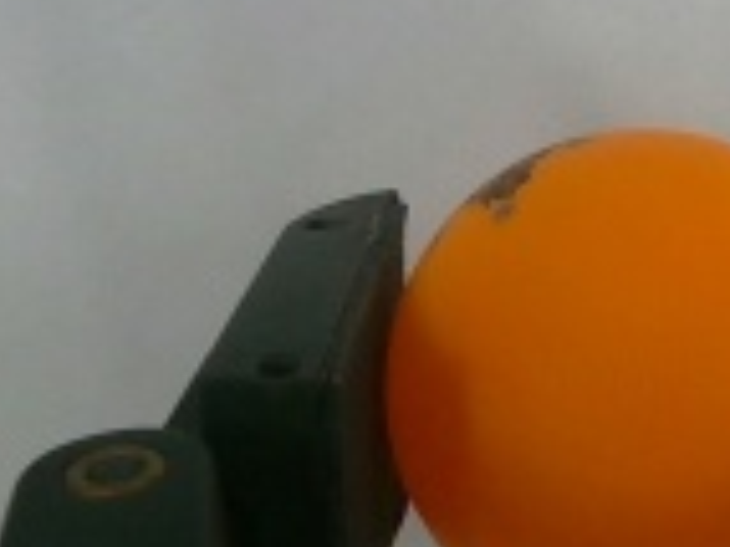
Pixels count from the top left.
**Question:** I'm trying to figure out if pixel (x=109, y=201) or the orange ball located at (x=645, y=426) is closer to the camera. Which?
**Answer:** That would be the orange ball located at (x=645, y=426).

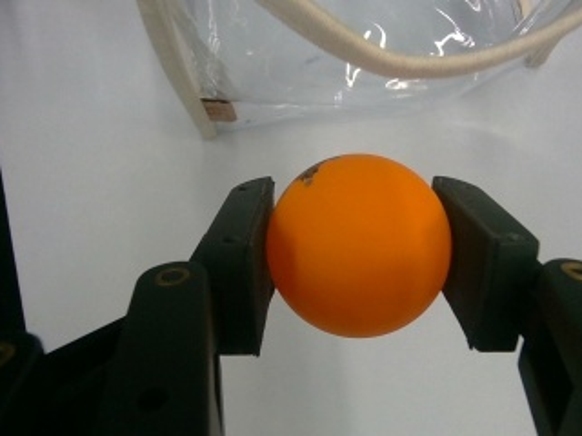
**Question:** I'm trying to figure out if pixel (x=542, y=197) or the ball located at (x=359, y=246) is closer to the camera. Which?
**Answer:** That would be the ball located at (x=359, y=246).

